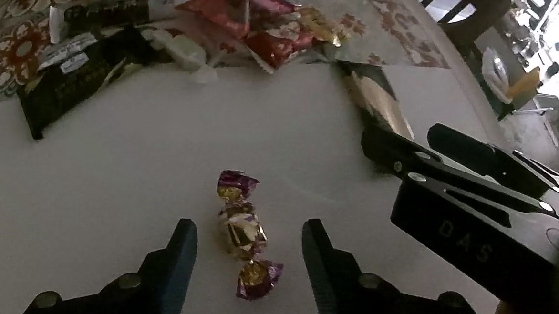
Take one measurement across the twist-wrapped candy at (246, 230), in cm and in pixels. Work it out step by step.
True size ≈ 5.8 cm
Edges: (232, 170), (263, 296)
Apparent size = √((263 − 232)² + (296 − 170)²) = 130 px
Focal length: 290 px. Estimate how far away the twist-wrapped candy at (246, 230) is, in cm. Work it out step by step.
Distance = focal length × true size / apparent size = 290 × 5.8 / 130 = 12.9 cm
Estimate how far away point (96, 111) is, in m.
0.151
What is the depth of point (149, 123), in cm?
15.4
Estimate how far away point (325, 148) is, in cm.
16.7
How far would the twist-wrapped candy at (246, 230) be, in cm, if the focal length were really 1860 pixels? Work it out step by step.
Distance = focal length × true size / apparent size = 1860 × 5.8 / 130 = 83.0 cm
